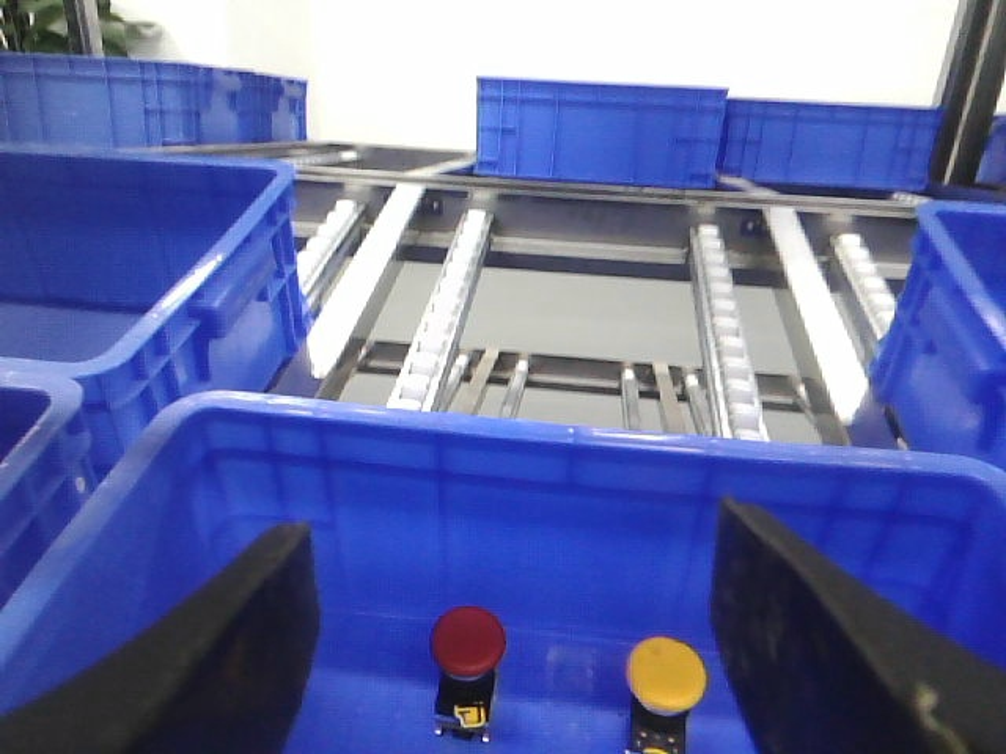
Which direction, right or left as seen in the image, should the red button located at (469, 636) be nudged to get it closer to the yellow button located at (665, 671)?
right
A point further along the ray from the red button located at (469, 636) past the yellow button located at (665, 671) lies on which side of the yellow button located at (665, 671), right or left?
right
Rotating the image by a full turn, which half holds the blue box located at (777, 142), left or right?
right
